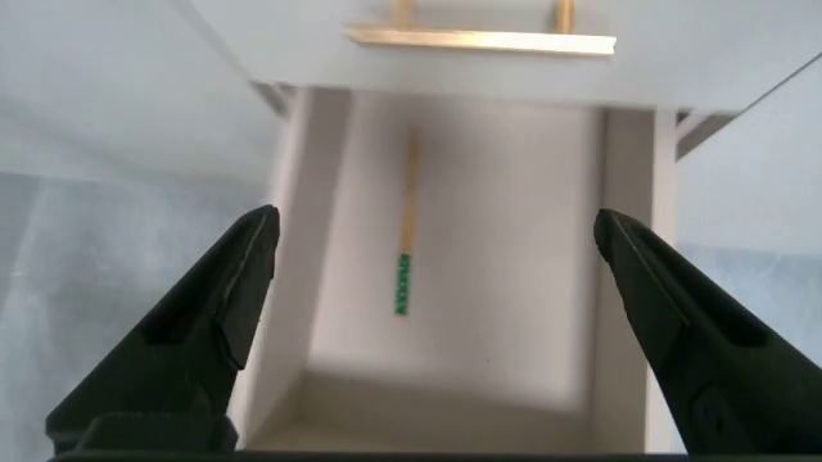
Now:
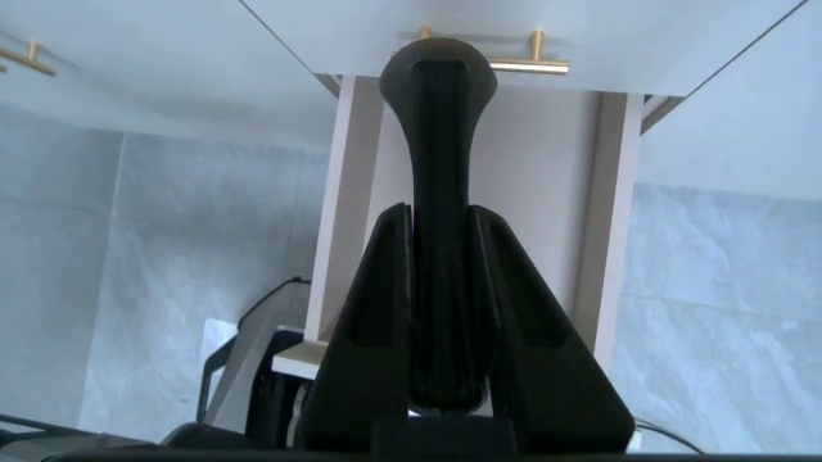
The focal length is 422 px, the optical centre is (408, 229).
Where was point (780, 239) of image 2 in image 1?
[801, 303]
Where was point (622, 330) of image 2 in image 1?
hidden
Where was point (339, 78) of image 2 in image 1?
[288, 92]
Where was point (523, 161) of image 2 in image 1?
[519, 203]
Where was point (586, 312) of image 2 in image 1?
[623, 407]
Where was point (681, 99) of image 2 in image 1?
[732, 116]
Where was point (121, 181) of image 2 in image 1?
[32, 235]
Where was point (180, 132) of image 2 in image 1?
[107, 177]
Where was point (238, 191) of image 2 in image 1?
[175, 248]
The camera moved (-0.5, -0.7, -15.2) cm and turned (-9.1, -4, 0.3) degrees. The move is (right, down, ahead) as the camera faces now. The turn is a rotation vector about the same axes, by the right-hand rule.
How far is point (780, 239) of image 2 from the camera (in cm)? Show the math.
Same point in image 1: (801, 303)
Lens distortion: small
Corrected for the turn = (801, 303) rotated by (9.1, 4, -0.3) degrees = (853, 236)
Shift in x = 853 - 780 = 73 px
Pixels from centre = 853 - 408 = 445 px
Depth = (focal length * move right - pixels from centre * move ahead) / shift = (422 * (-0.5) - 445 * (-15.2)) / 73 = (-211 - (-6764)) / 73 = 6553 / 73 = 89.8 cm
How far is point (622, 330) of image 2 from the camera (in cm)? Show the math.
Same point in image 1: hidden, so can't triangulate
Depth: about 96.9 cm
